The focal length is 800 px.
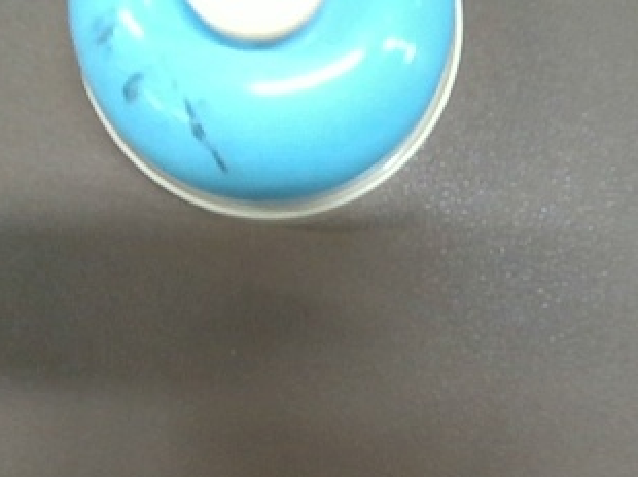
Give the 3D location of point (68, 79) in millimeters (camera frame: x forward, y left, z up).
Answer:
(147, 44, 28)

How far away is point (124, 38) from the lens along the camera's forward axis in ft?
0.38

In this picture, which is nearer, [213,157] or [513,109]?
[213,157]

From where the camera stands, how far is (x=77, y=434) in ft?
0.48

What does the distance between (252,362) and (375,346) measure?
23mm

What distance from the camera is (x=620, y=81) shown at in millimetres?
145

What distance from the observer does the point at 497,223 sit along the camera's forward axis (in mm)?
145

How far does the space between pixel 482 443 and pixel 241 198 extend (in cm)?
6.4

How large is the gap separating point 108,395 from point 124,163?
42mm

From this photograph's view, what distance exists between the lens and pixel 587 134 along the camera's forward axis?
0.14 m

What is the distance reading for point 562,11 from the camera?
14.6 centimetres

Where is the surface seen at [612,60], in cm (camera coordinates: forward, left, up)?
(14.5, -5.3, 3.2)

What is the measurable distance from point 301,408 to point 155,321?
0.102 feet

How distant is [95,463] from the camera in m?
0.14

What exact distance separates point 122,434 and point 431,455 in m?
0.06

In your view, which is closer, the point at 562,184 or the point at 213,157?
the point at 213,157

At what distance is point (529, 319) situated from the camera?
0.474 feet

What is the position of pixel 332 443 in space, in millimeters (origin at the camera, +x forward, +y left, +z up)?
(145, -2, -38)

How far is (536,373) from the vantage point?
144 mm
